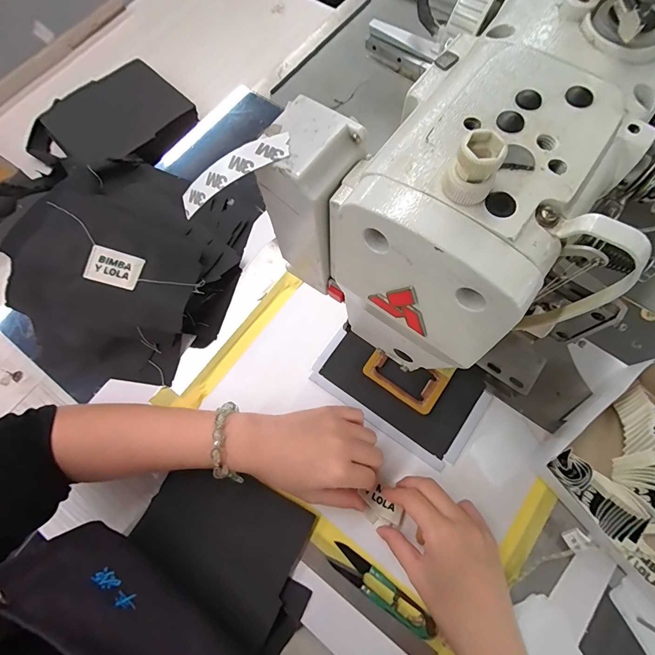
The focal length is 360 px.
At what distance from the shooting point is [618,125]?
0.536ft

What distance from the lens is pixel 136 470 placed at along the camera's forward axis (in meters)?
0.31

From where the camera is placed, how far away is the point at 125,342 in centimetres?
38.7

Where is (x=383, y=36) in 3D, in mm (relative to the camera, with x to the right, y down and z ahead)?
(75, -391, 485)

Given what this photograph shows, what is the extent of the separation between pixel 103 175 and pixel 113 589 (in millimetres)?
448

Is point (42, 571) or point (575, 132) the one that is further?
point (42, 571)

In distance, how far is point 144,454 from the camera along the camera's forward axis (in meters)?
0.31

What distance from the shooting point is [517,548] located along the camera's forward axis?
33.2 cm

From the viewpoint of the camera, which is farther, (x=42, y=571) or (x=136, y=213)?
(x=136, y=213)

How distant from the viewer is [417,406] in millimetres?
371

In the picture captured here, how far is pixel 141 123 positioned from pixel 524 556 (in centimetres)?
76.3

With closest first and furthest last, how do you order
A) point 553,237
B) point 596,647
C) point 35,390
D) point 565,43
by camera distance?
point 553,237, point 565,43, point 596,647, point 35,390

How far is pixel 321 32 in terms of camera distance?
58.9 centimetres

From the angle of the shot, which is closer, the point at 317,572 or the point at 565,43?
the point at 565,43

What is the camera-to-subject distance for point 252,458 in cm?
30.1

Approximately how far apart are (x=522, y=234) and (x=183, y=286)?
1.034ft

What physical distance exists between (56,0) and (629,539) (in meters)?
1.30

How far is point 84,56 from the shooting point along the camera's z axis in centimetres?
60.6

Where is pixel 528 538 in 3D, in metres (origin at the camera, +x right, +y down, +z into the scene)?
(0.186, 0.195, 0.334)

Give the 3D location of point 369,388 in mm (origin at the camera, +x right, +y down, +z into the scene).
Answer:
(44, 64, 382)

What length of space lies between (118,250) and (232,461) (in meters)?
0.23

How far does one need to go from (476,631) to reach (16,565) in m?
0.31

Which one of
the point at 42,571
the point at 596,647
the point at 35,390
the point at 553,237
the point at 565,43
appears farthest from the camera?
the point at 35,390
